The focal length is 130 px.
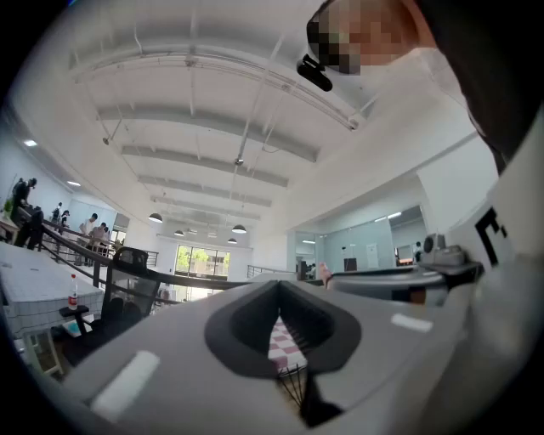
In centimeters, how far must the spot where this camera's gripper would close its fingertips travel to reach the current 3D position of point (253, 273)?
615.8

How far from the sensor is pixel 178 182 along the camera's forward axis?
158.93 inches

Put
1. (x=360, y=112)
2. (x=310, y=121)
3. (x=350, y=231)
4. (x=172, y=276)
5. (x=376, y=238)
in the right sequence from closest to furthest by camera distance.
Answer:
(x=172, y=276)
(x=360, y=112)
(x=310, y=121)
(x=376, y=238)
(x=350, y=231)

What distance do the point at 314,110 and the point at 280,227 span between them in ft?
11.09

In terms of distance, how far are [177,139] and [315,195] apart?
3730 millimetres

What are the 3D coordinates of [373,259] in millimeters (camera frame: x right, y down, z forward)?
(2728, 1185, 2938)

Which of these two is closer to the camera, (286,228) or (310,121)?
(310,121)

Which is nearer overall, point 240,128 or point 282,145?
point 240,128

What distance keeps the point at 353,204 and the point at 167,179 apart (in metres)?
5.79

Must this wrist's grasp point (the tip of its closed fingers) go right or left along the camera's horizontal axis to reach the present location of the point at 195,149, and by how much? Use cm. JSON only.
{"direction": "left", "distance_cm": 215.0}

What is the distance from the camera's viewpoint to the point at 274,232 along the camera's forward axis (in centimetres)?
482.6

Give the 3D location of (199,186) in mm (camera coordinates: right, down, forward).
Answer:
(-2834, -1143, 4340)

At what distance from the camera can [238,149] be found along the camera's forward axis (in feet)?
9.73

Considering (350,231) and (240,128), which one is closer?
(240,128)

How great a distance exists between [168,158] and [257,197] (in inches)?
131.85

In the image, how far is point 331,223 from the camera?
4.28 meters

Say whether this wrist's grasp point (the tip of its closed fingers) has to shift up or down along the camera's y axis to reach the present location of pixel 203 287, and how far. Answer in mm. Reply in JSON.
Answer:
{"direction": "down", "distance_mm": 541}

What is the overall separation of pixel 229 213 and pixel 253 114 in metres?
4.50

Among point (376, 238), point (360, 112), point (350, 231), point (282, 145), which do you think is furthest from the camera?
point (350, 231)

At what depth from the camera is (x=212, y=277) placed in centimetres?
539.7

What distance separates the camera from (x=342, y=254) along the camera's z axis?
12.894 ft

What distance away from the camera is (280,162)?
336.9 cm

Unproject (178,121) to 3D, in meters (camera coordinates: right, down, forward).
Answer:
(-1.862, -1.832, 1.774)

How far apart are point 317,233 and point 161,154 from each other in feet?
18.92

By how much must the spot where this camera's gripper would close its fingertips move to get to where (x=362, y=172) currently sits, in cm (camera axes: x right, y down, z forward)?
(145.9, -80.6, 173.1)

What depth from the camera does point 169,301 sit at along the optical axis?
2.550 ft

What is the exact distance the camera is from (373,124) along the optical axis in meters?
1.60
